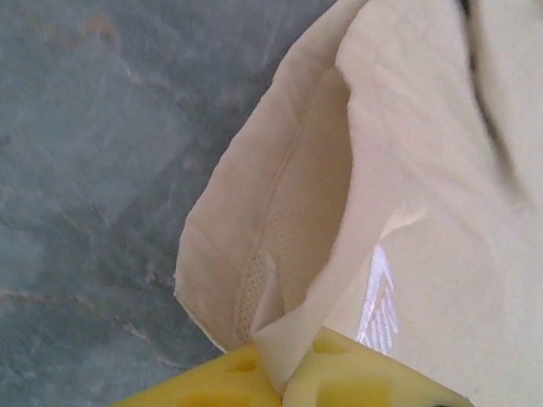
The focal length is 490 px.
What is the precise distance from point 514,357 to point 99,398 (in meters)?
0.248

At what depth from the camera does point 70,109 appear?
233mm

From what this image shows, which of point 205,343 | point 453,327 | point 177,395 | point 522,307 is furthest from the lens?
point 522,307

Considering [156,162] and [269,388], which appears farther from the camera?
[156,162]

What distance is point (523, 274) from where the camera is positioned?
0.323m

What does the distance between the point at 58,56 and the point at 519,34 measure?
11.79 inches

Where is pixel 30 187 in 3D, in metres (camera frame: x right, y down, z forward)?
(-0.110, -0.007, 0.225)

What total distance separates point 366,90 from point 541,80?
15.1 cm

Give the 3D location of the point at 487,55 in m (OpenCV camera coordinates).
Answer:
(0.146, -0.100, 0.323)

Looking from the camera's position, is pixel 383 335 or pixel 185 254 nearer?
pixel 185 254

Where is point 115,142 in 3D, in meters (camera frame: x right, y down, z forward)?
(-0.076, -0.030, 0.240)

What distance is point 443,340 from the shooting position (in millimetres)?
291

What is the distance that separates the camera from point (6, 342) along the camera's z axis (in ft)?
0.720

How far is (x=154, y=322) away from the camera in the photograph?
0.243m

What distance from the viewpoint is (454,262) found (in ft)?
0.976

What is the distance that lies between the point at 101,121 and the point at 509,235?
0.261 meters

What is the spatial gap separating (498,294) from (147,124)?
0.237m

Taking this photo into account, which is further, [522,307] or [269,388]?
[522,307]

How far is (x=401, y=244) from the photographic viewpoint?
0.921 feet

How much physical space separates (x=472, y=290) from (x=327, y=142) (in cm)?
13.3

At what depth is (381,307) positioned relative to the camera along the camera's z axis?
271 mm

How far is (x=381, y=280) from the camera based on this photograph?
273mm

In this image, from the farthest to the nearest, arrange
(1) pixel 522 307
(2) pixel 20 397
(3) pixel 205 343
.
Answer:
(1) pixel 522 307 → (3) pixel 205 343 → (2) pixel 20 397
